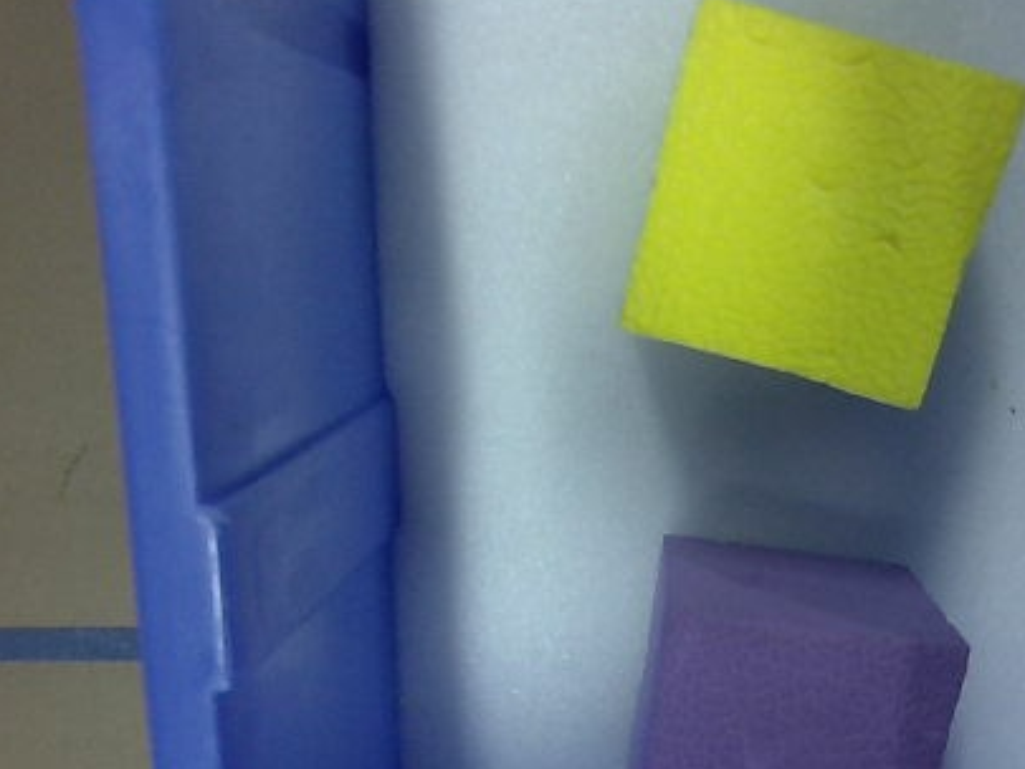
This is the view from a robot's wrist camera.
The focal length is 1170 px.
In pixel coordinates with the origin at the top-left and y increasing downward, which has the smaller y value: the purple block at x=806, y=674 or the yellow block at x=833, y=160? the yellow block
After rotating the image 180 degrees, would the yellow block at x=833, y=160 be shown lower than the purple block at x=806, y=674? yes
